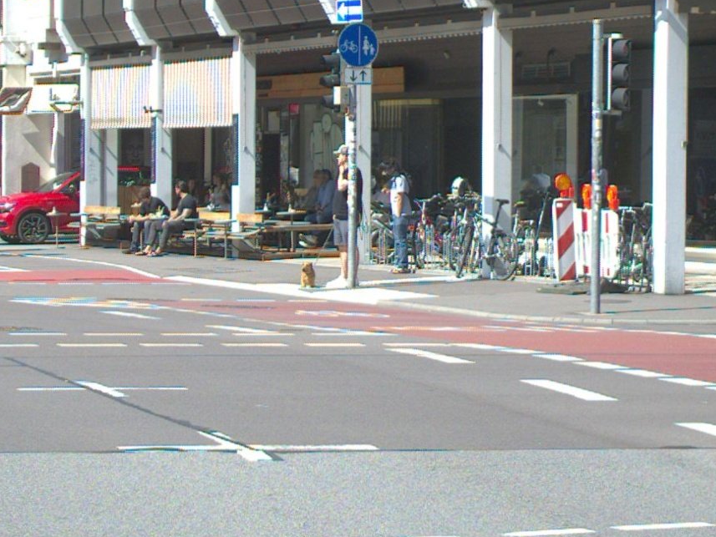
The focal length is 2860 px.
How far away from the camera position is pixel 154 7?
51.4m

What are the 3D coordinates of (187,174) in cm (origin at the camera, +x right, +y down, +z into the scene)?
(-308, -168, 5167)

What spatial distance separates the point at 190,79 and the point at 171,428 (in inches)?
1376

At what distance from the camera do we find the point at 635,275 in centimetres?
3601

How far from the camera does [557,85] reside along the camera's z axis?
4375 centimetres

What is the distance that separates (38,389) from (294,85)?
114ft

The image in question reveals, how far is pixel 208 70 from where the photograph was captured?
5061cm

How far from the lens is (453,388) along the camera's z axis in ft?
65.1

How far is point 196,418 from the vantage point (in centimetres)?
1714

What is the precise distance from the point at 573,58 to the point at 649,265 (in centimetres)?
614

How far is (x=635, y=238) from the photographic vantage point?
1394 inches

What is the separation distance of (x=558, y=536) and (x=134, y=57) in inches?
1652

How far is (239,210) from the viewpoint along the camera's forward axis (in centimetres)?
4889

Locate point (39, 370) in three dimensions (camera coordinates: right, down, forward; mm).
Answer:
(-2287, 727, 20494)

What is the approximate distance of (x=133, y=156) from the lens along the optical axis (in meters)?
55.5

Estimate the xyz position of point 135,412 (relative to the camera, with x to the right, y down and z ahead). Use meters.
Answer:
(-1.36, 0.88, 17.46)
